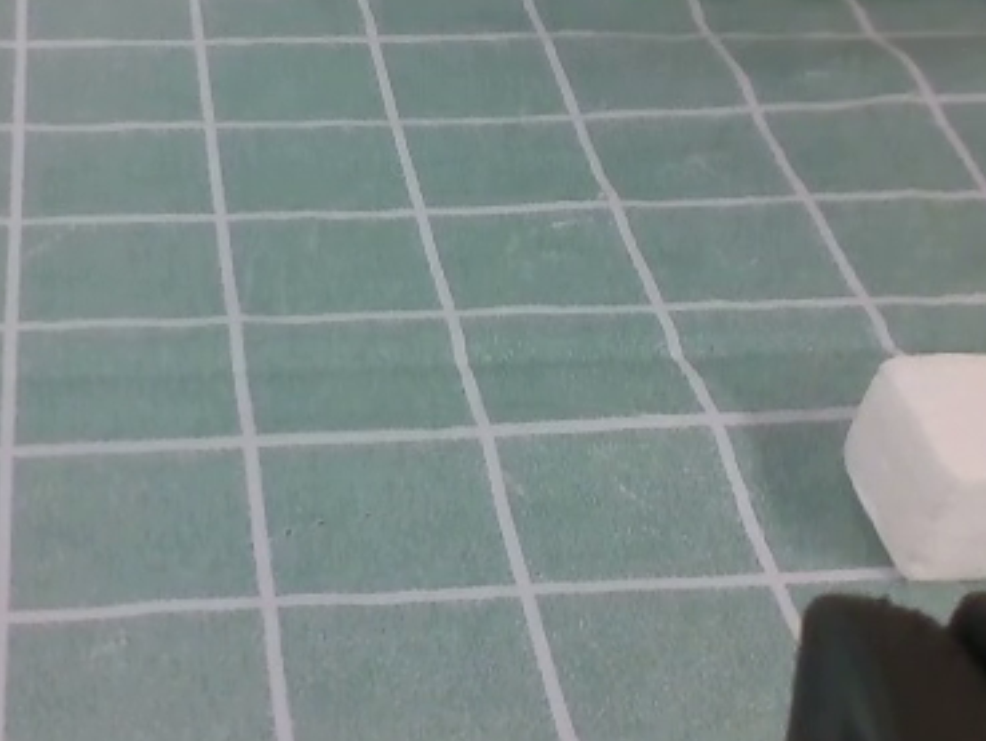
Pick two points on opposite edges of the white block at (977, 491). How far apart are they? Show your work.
True span ≈ 4.3 cm
Edge pixels: (970, 354), (982, 578)
Span in the image = sqrt((982 - 970)^2 + (578 - 354)^2) = 224 px
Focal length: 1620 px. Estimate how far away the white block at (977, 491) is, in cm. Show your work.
Depth = focal length * true span / span in the image = 1620 * 4.3 / 224 = 31.1 cm
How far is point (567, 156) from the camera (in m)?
0.402
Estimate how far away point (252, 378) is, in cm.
33.8
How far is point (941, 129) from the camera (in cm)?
41.4
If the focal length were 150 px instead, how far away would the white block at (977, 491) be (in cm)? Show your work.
Depth = focal length * true span / span in the image = 150 * 4.3 / 224 = 2.9 cm
